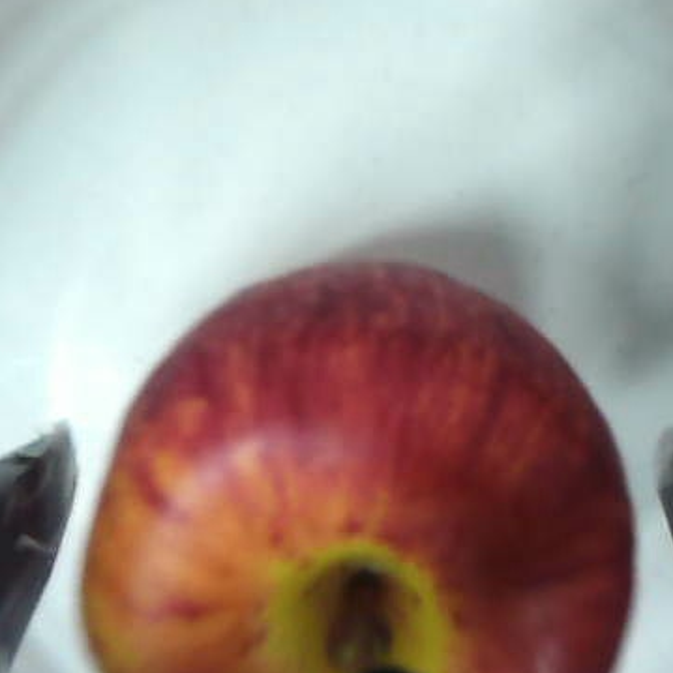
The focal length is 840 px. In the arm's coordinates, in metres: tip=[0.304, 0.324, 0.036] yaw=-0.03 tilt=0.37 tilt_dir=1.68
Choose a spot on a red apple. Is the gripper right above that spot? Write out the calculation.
Red apple: at (362, 499)
Spot straight below the gripper: (372, 453)
Offset right in the image: about 0.002 m
Offset up in the image: about 0.004 m
Image right, in the arm's axes = (cos(yaw), sin(yaw)) = (cos(-0.03), sin(-0.03)) = (1.000, -0.030)
Image up, in the arm's axes = (-sin(yaw), cos(yaw)) = (0.030, 1.000)
Move = offset right * image right + offset up * image up = 0.002 * (1.000, -0.030) + 0.004 * (0.030, 1.000) = (0.002, 0.004) m
New position = tip + move = (0.304, 0.324) + (0.002, 0.004) = (0.306, 0.328) m
Distance to move = sqrt(0.002^2 + 0.004^2) = 0.004 m
Lined up (within 0.02 m)? 0.004 < 0.02, so yes
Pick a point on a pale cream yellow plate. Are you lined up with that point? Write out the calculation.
Pale cream yellow plate: at (40, 126)
Spot straight below the gripper: (372, 453)
Offset right in the image: about -0.059 m
Offset up in the image: about 0.053 m
Image right, in the arm's axes = (cos(yaw), sin(yaw)) = (cos(-0.03), sin(-0.03)) = (1.000, -0.030)
Image up, in the arm's axes = (-sin(yaw), cos(yaw)) = (0.030, 1.000)
Move = offset right * image right + offset up * image up = -0.059 * (1.000, -0.030) + 0.053 * (0.030, 1.000) = (-0.057, 0.055) m
New position = tip + move = (0.304, 0.324) + (-0.057, 0.055) = (0.247, 0.379) m
Distance to move = sqrt((-0.057)^2 + 0.055^2) = 0.079 m
Lined up (within 0.02 m)? 0.079 >= 0.02, so no
